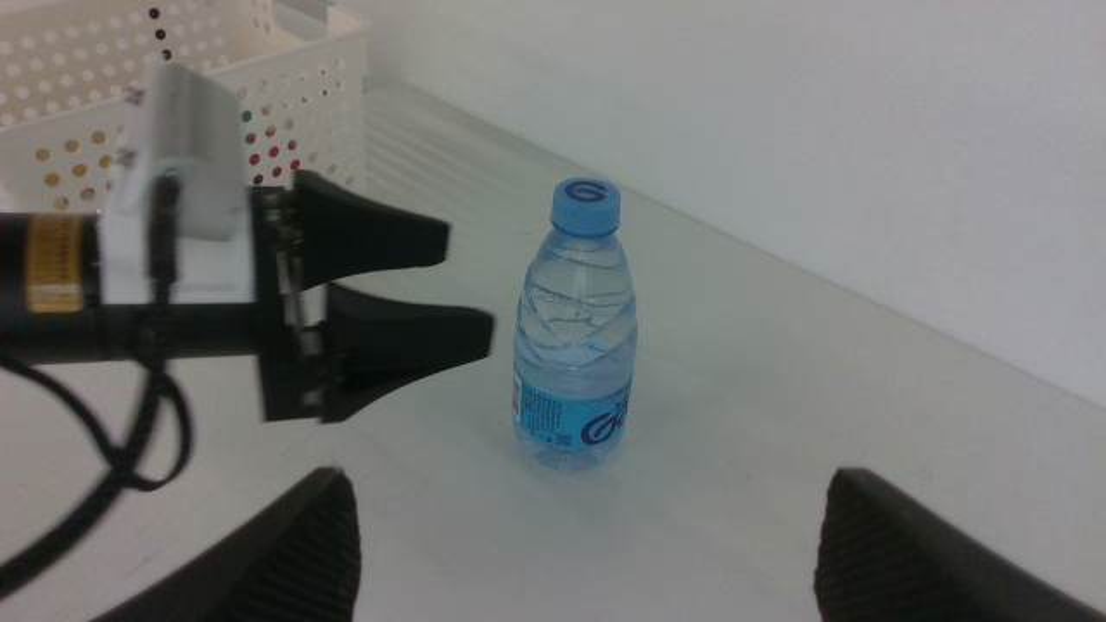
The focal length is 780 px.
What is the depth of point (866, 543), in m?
0.103
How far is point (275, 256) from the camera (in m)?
0.293
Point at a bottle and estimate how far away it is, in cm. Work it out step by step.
Pixel: (578, 304)
Opposite edges: (518, 318), (636, 330)
Span in the image = sqrt((636 - 518)^2 + (330 - 318)^2) = 119 px
Actual span ≈ 5.9 cm
Distance = focal length * actual span / span in the image = 780 * 5.9 / 119 = 38.7 cm
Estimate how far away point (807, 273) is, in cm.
60.3
